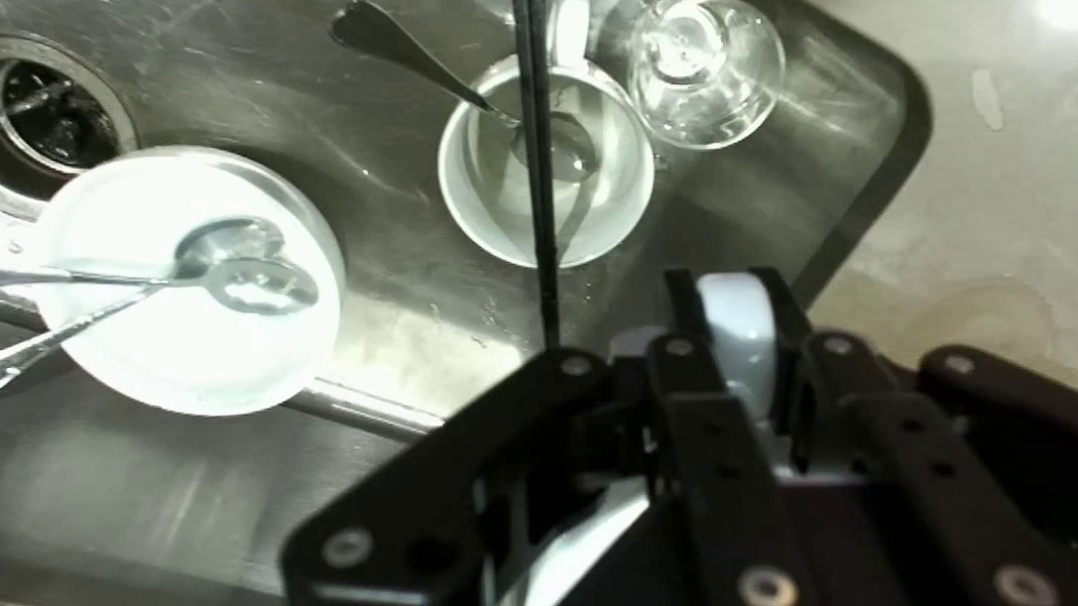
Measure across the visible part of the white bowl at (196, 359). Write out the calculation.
Real span: about 16.7 cm
Edge pixels: (141, 152), (248, 412)
Span in the image = sqrt((248 - 141)^2 + (412 - 152)^2) = 281 px
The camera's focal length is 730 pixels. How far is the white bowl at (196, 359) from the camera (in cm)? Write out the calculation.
Distance from the camera = focal length * real span / span in the image = 730 * 16.7 / 281 = 43.4 cm
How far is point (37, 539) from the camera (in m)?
0.49
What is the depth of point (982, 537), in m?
0.07
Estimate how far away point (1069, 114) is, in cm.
25.7
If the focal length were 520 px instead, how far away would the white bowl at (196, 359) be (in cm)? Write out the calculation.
Distance from the camera = focal length * real span / span in the image = 520 * 16.7 / 281 = 30.9 cm
